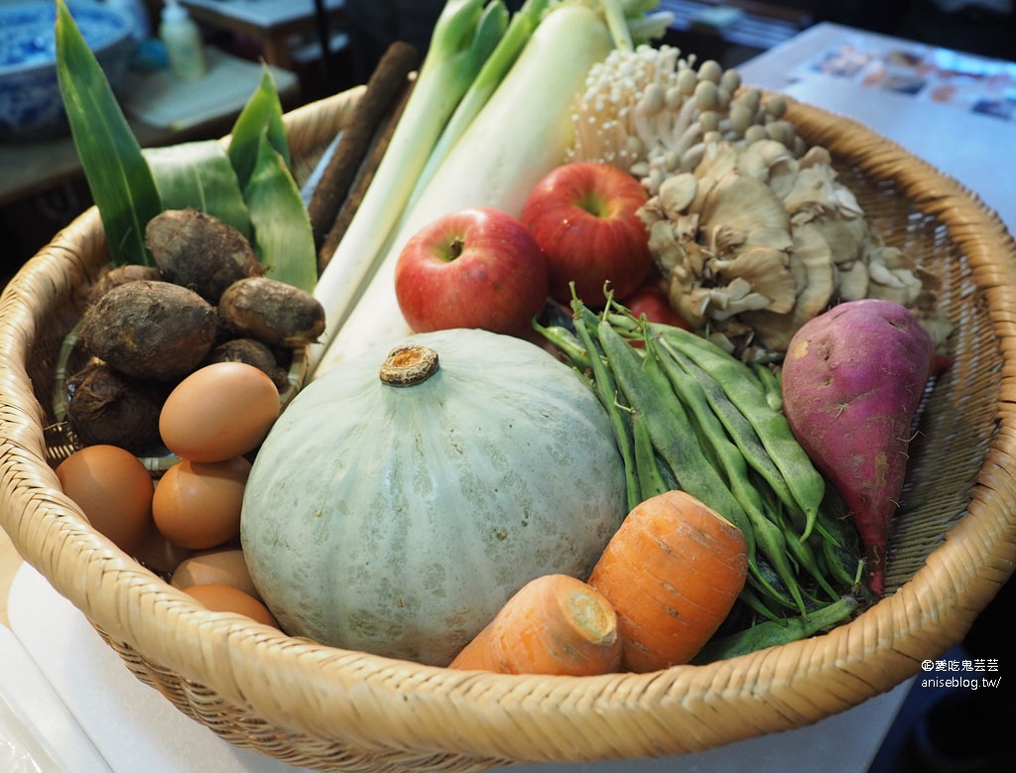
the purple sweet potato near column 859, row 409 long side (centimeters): 14.4
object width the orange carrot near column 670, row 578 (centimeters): 6.3
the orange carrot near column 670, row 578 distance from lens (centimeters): 49.0
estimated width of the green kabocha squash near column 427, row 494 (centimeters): 17.9
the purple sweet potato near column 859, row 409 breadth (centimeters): 6.7
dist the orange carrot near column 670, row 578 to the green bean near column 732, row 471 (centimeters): 8.4
